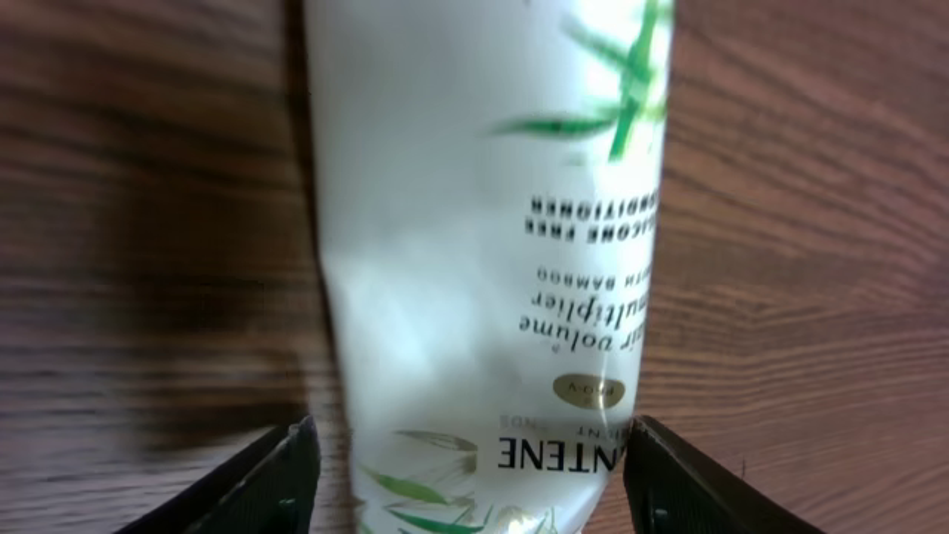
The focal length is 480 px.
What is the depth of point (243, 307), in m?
0.093
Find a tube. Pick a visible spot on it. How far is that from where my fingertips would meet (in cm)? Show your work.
Where the fingertips would meet: pixel (469, 441), depth ≈ 9.5 cm
Tube: pixel (490, 98), depth ≈ 7.3 cm
Ahead = object depth - fingertip depth = 7.3 - 9.5 = -2.2 cm
Right of the fingertips ≈ 0.3 cm
Down from the fingertips ≈ -6.0 cm
Straight-line distance = √(ahead² + right² + down²) = √((-2.2)² + 0.3² + (-6.0)²) = 6.4 cm
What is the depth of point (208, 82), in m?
0.081
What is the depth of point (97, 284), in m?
0.082
